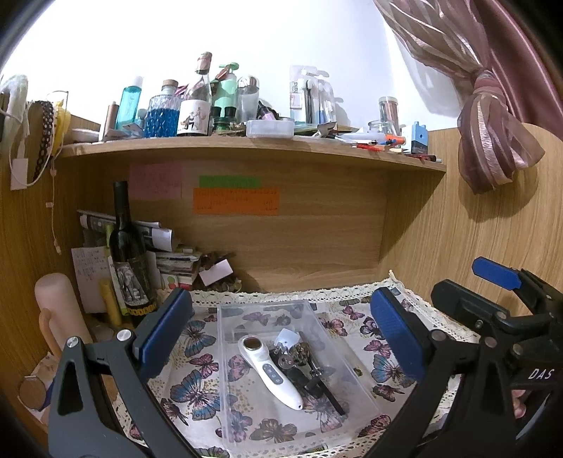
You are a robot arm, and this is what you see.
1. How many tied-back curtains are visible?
There is one tied-back curtain.
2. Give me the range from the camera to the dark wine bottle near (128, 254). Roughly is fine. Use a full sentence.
Measured from the camera, the dark wine bottle near (128, 254) is 30 cm away.
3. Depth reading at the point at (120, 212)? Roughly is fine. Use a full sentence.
The image puts the point at (120, 212) at a depth of 29 cm.
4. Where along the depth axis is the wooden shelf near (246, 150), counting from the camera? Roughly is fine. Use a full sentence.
In camera coordinates, the wooden shelf near (246, 150) has a depth of 30 cm.
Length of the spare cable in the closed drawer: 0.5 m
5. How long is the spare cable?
The spare cable is 0.5 m long.
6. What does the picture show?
A black gripper with blue pads reaches toward a clear tray of items on a patterned cloth, with a cluttered wooden shelf of bottles behind it and a curtain at the right.
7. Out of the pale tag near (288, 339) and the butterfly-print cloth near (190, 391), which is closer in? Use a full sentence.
Between the butterfly-print cloth near (190, 391) and the pale tag near (288, 339), the nearer to the camera turns out to be the butterfly-print cloth.
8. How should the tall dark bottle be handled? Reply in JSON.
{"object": "tall dark bottle", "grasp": "around the body", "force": "firm but gentle", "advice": "keep it upright and lift it clear of nearby items"}
